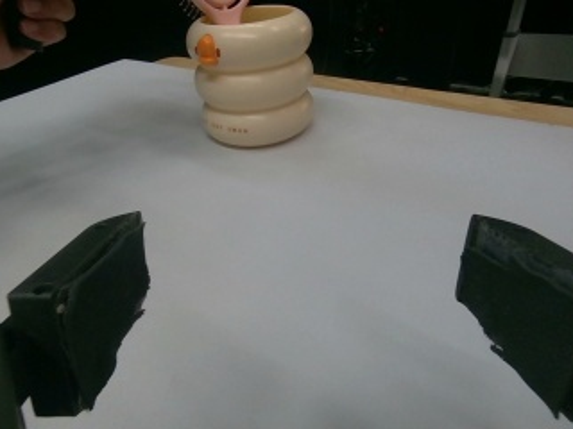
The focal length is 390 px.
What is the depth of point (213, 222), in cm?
25.7
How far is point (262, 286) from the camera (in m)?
0.207
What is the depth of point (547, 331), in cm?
6.8
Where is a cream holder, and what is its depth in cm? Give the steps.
Position in the image: (253, 74)
Edge pixels: (198, 89), (310, 65)
Size in the image = √((310 - 198)² + (89 - 65)²) = 115 px
Actual size ≈ 9.4 cm
Depth = focal length · actual size / size in the image = 390 · 9.4 / 115 = 31.9 cm
